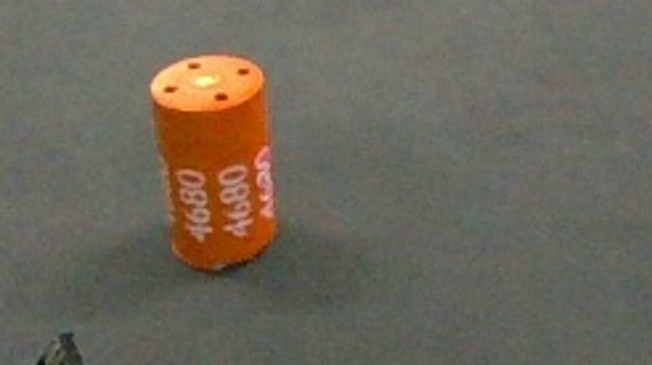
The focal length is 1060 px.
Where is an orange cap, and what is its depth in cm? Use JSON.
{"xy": [210, 96], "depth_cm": 40.8}
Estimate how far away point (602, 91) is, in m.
0.582
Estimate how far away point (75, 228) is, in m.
0.465
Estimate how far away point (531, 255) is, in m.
0.450
